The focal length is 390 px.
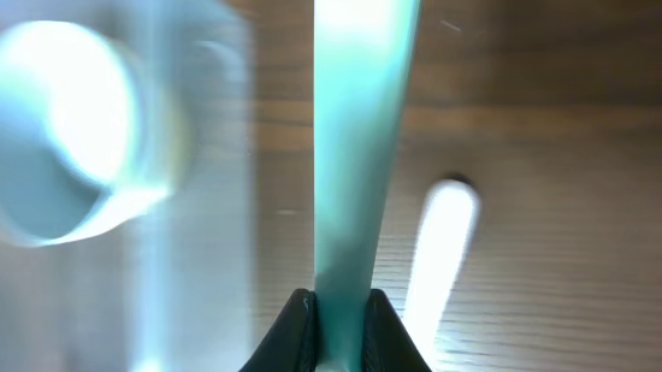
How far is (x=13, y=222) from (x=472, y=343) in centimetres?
26.0

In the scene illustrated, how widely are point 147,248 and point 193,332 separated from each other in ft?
0.212

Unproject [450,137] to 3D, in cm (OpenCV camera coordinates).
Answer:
(6.3, -2.5, 20.4)

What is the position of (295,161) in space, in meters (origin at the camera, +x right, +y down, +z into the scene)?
(-0.021, -0.014, 0.232)

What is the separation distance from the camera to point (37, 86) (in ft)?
0.798

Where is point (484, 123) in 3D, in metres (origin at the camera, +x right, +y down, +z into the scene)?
(0.079, -0.032, 0.199)

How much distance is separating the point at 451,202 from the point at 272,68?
13.1 centimetres

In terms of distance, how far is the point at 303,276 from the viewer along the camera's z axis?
23.2 cm

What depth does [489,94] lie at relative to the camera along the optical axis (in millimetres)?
198

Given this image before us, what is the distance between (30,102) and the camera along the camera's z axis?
0.245 m

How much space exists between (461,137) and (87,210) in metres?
0.230

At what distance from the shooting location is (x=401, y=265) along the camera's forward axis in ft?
0.702

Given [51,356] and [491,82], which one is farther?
[51,356]

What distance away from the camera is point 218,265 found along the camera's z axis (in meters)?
0.250

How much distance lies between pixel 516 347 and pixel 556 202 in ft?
0.247

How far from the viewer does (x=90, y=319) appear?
0.286m

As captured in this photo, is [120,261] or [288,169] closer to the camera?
[288,169]

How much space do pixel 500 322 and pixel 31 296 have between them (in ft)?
1.102

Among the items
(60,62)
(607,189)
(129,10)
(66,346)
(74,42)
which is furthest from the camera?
(66,346)

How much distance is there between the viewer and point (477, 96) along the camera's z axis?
0.200m

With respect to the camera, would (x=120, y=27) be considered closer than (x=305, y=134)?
No

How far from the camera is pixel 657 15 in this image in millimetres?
174

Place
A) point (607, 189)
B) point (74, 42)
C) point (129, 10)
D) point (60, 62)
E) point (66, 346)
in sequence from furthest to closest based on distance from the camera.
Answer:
point (66, 346) → point (129, 10) → point (60, 62) → point (74, 42) → point (607, 189)
